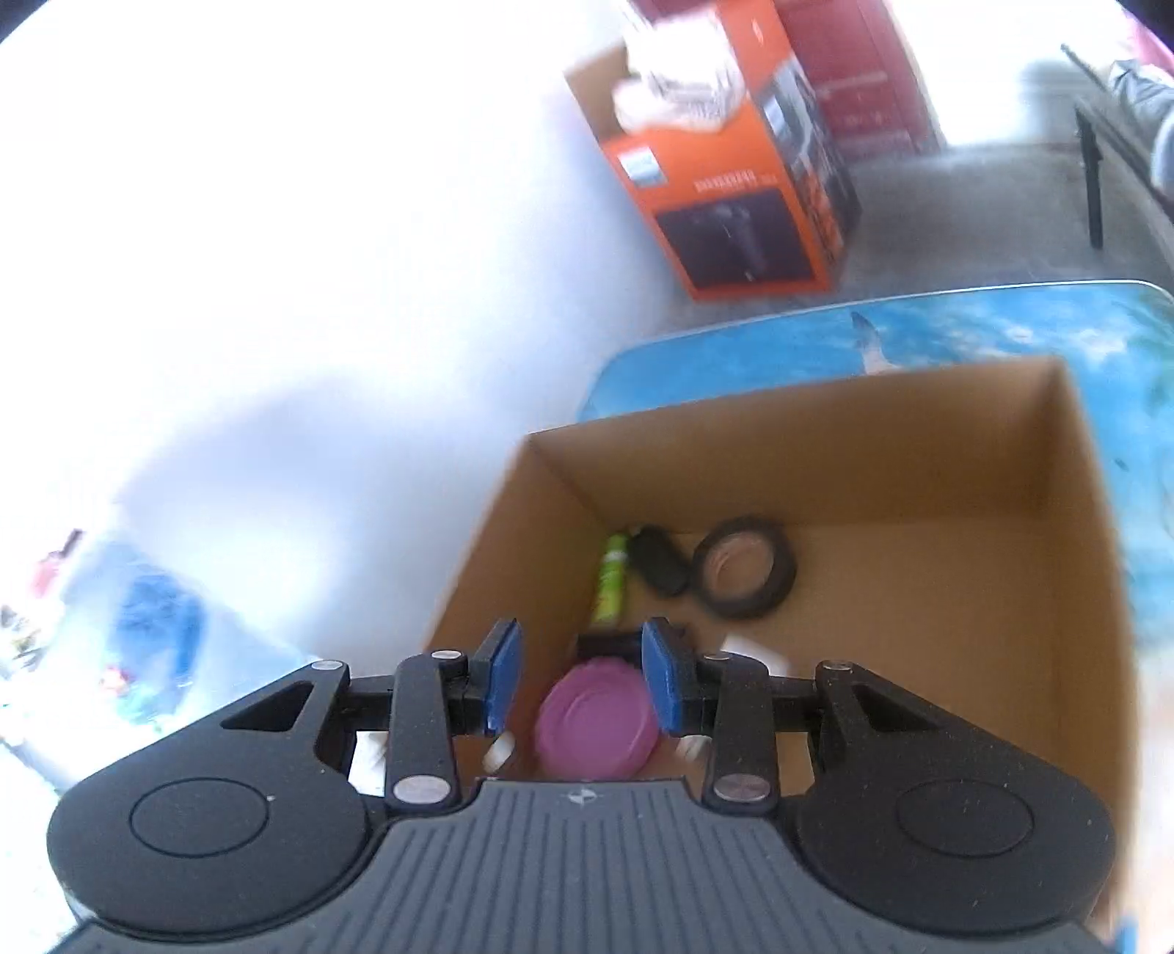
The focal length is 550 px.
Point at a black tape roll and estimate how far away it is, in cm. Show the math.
Location: (760, 581)
Endpoints: (706, 606), (781, 530)
Size in the image = sqrt((781 - 706)**2 + (606 - 530)**2) = 107 px
True size ~ 6.6 cm
Depth = focal length * true size / size in the image = 550 * 6.6 / 107 = 33.9 cm
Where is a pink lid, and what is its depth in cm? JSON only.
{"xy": [596, 730], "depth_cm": 31.3}
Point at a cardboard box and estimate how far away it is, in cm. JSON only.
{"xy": [752, 207], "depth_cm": 103.8}
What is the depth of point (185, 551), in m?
0.66
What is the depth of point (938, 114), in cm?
111.0
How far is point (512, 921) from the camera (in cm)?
4.0
